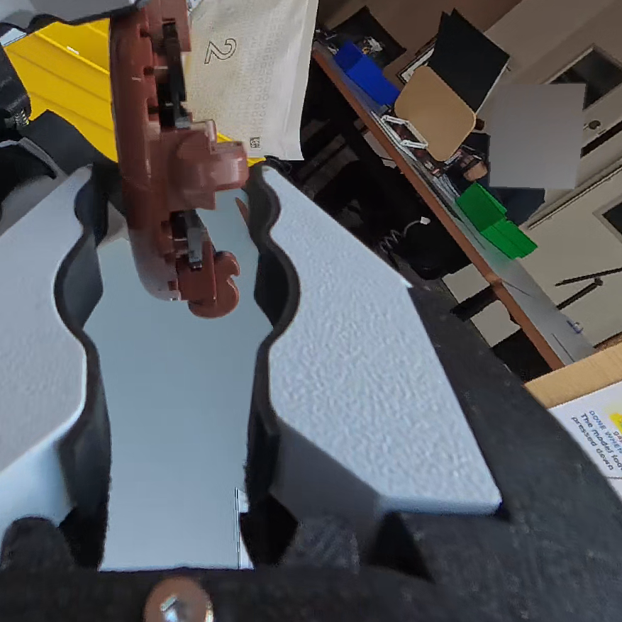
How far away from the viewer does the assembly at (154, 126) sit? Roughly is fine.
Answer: roughly 0.11 m
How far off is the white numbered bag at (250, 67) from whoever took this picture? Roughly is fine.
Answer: roughly 0.56 m
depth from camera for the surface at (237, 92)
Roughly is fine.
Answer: roughly 0.56 m
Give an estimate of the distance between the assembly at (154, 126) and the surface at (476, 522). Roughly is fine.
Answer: roughly 0.09 m
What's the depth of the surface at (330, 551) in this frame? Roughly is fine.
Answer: roughly 0.06 m
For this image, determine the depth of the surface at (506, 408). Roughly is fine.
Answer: roughly 0.08 m
